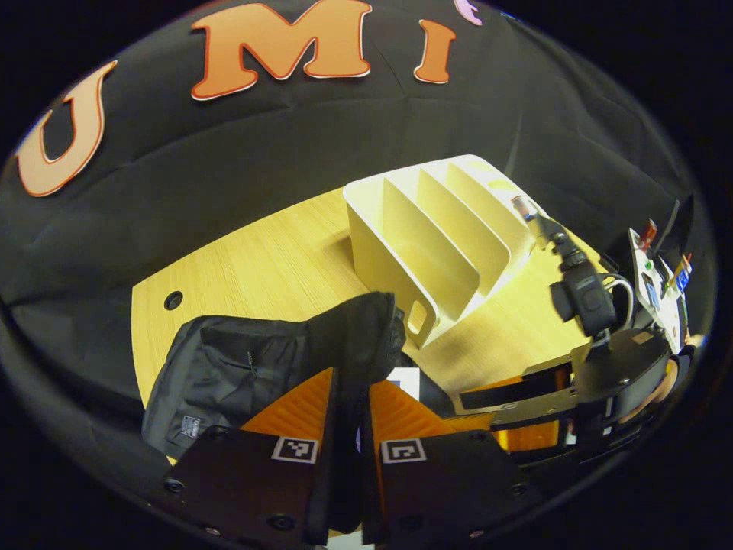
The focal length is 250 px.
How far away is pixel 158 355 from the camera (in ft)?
1.147

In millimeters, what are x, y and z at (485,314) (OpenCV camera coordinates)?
(219, 80, 406)

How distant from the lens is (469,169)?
0.427 metres

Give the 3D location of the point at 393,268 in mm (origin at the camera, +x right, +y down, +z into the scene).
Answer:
(36, -10, 321)

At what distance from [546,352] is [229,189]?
761 mm

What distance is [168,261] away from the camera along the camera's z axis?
1.639 feet

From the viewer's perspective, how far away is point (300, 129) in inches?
16.91

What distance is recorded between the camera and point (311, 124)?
431 mm

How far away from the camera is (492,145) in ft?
2.433

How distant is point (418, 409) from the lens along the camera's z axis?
9.4 centimetres

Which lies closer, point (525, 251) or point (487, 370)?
point (487, 370)

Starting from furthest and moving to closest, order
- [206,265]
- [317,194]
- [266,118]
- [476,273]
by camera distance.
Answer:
[317,194]
[206,265]
[266,118]
[476,273]

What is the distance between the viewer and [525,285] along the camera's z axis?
442 mm

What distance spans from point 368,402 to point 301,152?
0.568 m

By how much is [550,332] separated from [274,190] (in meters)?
0.714

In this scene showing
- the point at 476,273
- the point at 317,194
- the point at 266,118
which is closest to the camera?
the point at 476,273

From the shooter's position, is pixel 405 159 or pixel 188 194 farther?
pixel 405 159

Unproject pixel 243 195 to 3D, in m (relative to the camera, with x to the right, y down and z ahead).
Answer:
(-0.287, -0.217, 0.501)

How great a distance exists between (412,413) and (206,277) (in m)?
0.560

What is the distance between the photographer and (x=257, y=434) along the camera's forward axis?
0.205 feet

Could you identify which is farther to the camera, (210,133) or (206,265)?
(206,265)

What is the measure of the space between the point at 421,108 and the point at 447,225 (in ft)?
1.437
